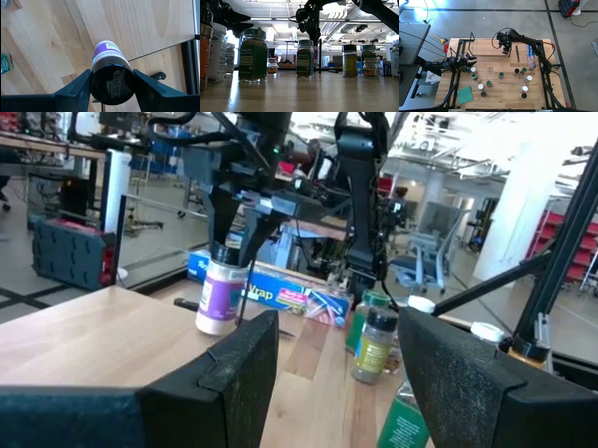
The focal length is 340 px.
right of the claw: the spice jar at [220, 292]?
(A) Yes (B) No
(B) No
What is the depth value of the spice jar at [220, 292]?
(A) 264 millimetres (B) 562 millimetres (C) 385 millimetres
(C) 385 millimetres
